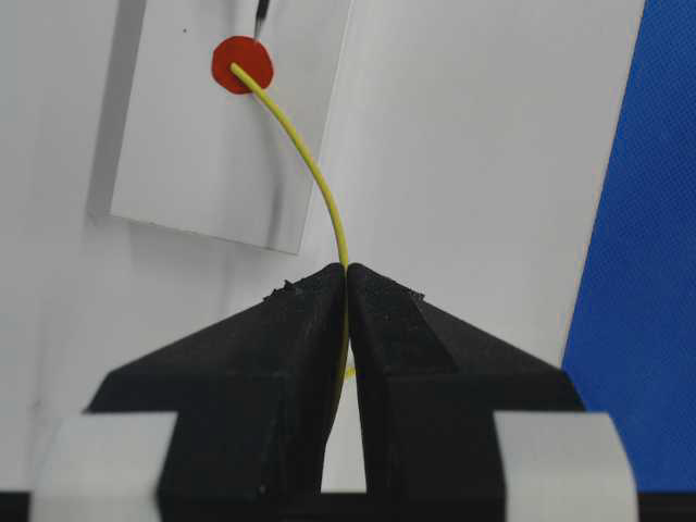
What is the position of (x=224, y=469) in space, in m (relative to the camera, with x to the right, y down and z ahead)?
(-0.010, 0.020, 0.064)

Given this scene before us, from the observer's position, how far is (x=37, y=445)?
8.32 inches

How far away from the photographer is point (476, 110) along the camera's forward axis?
21.0 centimetres

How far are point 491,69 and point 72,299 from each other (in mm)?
144

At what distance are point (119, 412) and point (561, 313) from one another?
0.174 meters

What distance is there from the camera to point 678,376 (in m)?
0.225

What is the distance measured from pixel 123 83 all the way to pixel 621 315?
0.558ft

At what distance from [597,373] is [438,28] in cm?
12.0

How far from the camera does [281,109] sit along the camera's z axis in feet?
0.620

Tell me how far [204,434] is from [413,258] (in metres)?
0.151

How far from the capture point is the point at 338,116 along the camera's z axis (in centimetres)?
20.9

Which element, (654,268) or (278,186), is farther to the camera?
(654,268)

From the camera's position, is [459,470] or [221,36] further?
[221,36]

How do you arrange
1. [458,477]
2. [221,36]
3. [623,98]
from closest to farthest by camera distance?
1. [458,477]
2. [221,36]
3. [623,98]

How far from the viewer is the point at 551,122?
211mm

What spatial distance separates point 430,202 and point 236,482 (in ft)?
0.521

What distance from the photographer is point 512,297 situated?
8.51 inches

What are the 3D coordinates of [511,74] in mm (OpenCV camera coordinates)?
(53, -55, 209)

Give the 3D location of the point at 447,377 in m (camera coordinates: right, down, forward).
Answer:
(0.012, 0.014, 0.077)

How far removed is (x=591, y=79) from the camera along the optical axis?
0.211 meters

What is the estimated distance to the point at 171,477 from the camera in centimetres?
6.3

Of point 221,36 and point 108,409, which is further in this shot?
point 221,36

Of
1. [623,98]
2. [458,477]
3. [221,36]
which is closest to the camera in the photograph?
[458,477]
